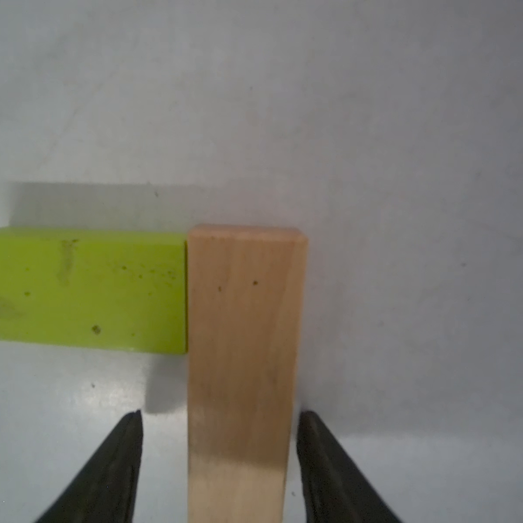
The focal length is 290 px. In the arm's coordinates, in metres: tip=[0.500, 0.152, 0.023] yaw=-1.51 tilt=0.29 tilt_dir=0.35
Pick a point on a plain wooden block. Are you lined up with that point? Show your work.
Plain wooden block: at (243, 362)
Where the gripper would land: (221, 428)
Gap right in the picture ≈ 0.006 m
Gap up in the picture ≈ 0.029 m
Picture right, in the arm's axes = (cos(yaw), sin(yaw)) = (cos(-1.51), sin(-1.51)) = (0.061, -0.998)
Picture up, in the arm's axes = (-sin(yaw), cos(yaw)) = (0.998, 0.061)
Move = gap right * picture right + gap up * picture up = 0.006 * (0.061, -0.998) + 0.029 * (0.998, 0.061) = (0.029, -0.004) m
Goal = tip + move = (0.500, 0.152) + (0.029, -0.004) = (0.529, 0.148) m
Distance to move = sqrt(0.029^2 + (-0.004)^2) = 0.029 m
Lined up (within 0.02 m)? 0.029 >= 0.02, so no
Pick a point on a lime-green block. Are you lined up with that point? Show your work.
Lime-green block: at (79, 290)
Where the gripper would land: (221, 428)
Gap right in the picture ≈ -0.037 m
Gap up in the picture ≈ 0.045 m
Picture right, in the arm's axes = (cos(yaw), sin(yaw)) = (cos(-1.51), sin(-1.51)) = (0.061, -0.998)
Picture up, in the arm's axes = (-sin(yaw), cos(yaw)) = (0.998, 0.061)
Move = gap right * picture right + gap up * picture up = -0.037 * (0.061, -0.998) + 0.045 * (0.998, 0.061) = (0.043, 0.040) m
Goal = tip + move = (0.500, 0.152) + (0.043, 0.040) = (0.543, 0.192) m
Distance to move = sqrt(0.043^2 + 0.040^2) = 0.059 m
Lined up (within 0.02 m)? 0.059 >= 0.02, so no
